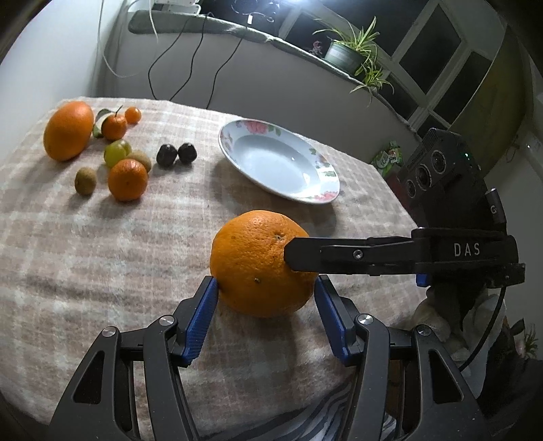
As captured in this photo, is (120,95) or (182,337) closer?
(182,337)

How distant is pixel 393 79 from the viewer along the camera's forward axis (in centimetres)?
122.2

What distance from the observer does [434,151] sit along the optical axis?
0.359 ft

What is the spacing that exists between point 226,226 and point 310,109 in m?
0.706

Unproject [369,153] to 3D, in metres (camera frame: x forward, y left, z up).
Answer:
(0.906, -0.506, 0.361)

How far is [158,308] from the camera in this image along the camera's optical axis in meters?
0.123

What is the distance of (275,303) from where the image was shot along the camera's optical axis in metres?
0.114

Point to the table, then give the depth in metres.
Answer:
(102,258), 0.121 metres

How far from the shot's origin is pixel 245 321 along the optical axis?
145 mm

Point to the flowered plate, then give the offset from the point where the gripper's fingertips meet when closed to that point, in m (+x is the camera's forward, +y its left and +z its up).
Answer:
(322,198), offset (0.117, -0.067, 0.067)

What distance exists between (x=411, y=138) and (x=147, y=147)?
1.173m

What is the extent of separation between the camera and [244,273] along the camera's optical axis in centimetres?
11.2

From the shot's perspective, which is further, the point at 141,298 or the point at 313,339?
the point at 313,339

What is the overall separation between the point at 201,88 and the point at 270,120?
27.4 centimetres

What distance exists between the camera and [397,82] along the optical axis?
1.225 m

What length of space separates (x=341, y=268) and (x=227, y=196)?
15.7cm

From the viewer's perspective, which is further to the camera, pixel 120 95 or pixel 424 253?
pixel 120 95

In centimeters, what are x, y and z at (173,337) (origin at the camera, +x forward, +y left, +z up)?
(6.8, 3.8, -4.5)

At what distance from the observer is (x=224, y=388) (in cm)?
10.5
